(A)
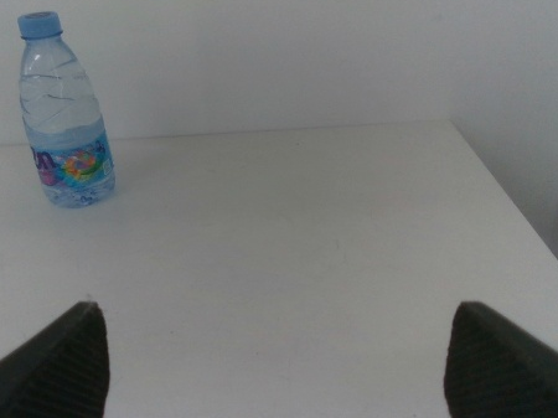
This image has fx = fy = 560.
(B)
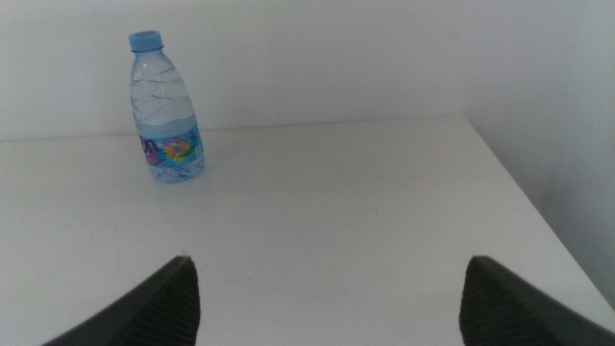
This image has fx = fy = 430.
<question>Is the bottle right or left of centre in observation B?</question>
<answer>Left</answer>
